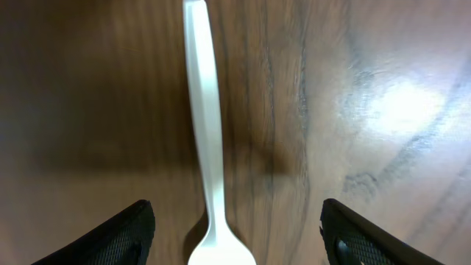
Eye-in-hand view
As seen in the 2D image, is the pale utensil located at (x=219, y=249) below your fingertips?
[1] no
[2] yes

2

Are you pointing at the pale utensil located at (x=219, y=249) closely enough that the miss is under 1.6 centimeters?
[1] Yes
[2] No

2

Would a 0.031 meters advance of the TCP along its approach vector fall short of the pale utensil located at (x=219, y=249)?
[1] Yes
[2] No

2

